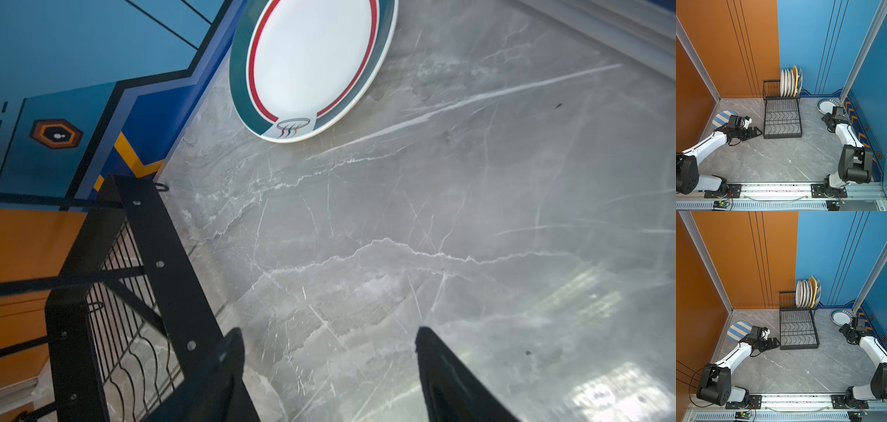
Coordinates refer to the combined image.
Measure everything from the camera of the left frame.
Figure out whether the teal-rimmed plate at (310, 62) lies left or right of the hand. left
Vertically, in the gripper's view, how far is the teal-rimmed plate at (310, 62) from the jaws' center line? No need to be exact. up: 10 centimeters
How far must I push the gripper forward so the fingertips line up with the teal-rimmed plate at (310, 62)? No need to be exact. approx. 24 centimeters
